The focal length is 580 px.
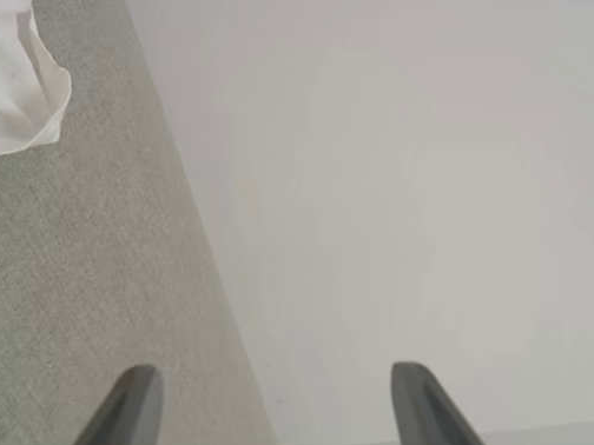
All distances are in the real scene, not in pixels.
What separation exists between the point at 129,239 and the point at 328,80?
14.79 inches

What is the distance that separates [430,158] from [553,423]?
1.390ft

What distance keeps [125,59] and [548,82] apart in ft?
1.354

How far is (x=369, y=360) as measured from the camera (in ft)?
2.526

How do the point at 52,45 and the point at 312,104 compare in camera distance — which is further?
the point at 312,104

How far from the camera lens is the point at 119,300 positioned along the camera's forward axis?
10.10 inches

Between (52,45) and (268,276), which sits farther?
(268,276)

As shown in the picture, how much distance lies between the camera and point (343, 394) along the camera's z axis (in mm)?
803

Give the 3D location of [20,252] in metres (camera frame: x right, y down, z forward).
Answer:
(-0.096, 0.010, 0.199)

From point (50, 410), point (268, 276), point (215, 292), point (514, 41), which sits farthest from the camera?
point (268, 276)

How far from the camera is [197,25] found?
0.596m

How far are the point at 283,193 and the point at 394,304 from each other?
0.198 meters

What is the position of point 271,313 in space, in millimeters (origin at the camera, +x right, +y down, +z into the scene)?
(-34, 119, 751)

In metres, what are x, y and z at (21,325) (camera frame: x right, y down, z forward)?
(-0.093, 0.034, 0.190)

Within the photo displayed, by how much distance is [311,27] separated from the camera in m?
0.584

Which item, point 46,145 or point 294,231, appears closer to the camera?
point 46,145

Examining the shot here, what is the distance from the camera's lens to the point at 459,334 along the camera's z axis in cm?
73.3

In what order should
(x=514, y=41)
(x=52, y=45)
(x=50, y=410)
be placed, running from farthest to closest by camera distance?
(x=514, y=41) → (x=52, y=45) → (x=50, y=410)

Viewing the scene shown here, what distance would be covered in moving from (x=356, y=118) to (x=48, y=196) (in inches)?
17.26

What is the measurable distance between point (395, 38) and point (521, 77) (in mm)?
127

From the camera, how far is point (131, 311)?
0.263 metres

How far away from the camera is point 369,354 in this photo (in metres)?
0.766

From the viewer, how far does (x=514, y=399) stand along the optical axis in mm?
768
